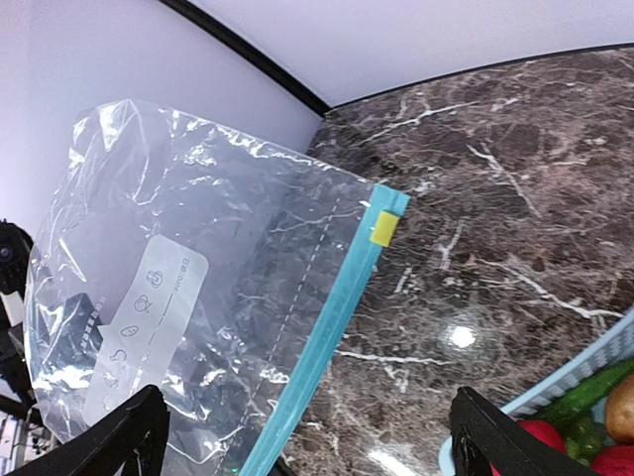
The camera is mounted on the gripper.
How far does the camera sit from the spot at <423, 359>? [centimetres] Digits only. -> 36
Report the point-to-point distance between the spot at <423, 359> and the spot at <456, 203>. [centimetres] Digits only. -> 21
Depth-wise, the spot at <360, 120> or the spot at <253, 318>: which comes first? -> spot at <253, 318>
